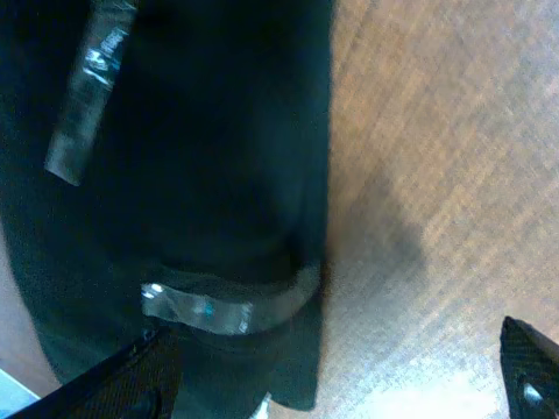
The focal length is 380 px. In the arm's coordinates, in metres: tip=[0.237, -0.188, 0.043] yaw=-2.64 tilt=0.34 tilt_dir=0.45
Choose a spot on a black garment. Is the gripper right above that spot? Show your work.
Black garment: at (199, 199)
Where the gripper would land: (373, 246)
Gap right in the image ≈ -0.057 m
Gap up in the image ≈ 0.020 m
Image right, in the arm's axes = (cos(yaw), sin(yaw)) = (cos(-2.64), sin(-2.64)) = (-0.877, -0.481)
Image up, in the arm's axes = (-sin(yaw), cos(yaw)) = (0.481, -0.877)
Move = gap right * image right + gap up * image up = -0.057 * (-0.877, -0.481) + 0.020 * (0.481, -0.877) = (0.060, 0.010) m
New position = tip + move = (0.237, -0.188) + (0.060, 0.010) = (0.297, -0.178) m
Distance to move = sqrt(0.060^2 + 0.010^2) = 0.061 m
Lined up (within 0.02 m)? 0.061 >= 0.02, so no
